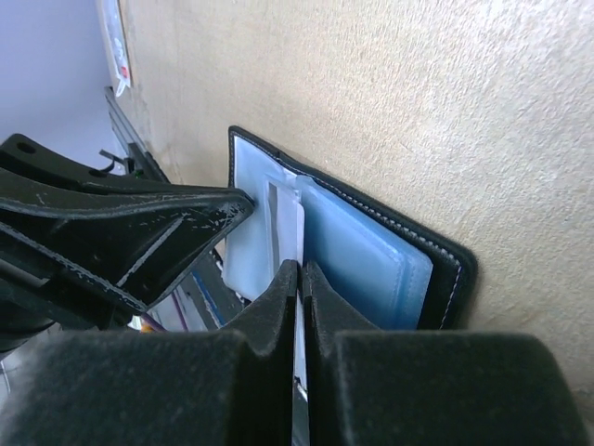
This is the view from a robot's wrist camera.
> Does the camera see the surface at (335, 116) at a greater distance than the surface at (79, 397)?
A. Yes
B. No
A.
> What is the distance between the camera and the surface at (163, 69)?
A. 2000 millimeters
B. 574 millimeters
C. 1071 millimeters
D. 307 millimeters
D.
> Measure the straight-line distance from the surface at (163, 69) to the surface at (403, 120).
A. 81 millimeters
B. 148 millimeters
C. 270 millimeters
C.
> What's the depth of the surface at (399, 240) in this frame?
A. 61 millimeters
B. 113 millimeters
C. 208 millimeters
B.
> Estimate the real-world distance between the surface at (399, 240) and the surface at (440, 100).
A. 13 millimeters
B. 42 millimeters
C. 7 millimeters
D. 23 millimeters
B.
